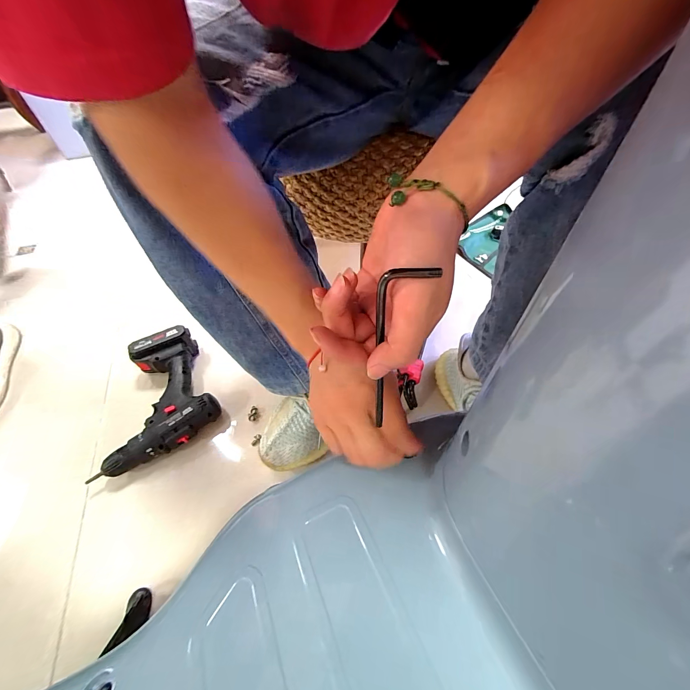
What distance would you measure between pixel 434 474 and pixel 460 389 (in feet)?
0.84

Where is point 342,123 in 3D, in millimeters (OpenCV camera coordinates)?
(-2, -273, 394)

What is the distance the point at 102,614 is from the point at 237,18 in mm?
673

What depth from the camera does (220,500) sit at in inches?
18.70

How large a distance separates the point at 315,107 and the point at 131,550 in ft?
2.00

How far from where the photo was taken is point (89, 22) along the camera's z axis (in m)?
0.17

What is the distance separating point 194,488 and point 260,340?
0.27 metres

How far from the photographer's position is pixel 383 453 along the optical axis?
0.25 m

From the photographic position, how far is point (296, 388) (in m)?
0.46

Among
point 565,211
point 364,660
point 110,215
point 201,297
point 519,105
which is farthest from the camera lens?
point 110,215

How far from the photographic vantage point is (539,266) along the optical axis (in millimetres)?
307

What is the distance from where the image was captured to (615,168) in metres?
0.15

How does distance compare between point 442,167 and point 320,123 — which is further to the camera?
point 320,123

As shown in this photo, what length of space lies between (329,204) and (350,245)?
19.5cm

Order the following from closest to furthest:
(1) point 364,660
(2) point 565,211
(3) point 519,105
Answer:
(3) point 519,105 → (1) point 364,660 → (2) point 565,211

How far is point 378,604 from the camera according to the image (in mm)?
215

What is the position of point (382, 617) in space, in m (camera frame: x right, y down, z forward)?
(0.025, 0.179, 0.210)

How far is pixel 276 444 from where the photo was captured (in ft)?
1.54

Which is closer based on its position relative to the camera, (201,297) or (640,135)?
(640,135)

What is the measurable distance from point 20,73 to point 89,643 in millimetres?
547

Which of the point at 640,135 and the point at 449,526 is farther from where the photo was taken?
the point at 449,526

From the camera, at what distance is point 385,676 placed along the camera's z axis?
0.629ft

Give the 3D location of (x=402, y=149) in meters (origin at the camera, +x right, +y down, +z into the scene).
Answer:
(0.084, -0.286, 0.469)
